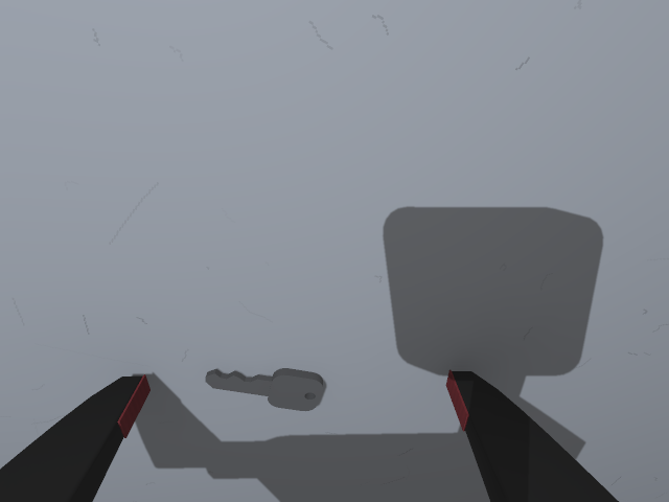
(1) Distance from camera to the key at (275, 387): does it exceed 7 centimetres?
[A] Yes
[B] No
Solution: A
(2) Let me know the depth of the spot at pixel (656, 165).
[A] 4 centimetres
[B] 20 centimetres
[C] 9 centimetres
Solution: C
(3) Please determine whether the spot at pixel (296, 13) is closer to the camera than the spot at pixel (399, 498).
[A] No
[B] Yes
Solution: B
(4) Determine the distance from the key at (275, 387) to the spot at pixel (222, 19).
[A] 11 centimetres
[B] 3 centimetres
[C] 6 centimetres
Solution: A
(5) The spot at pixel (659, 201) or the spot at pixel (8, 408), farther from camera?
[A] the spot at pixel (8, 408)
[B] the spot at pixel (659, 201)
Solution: A
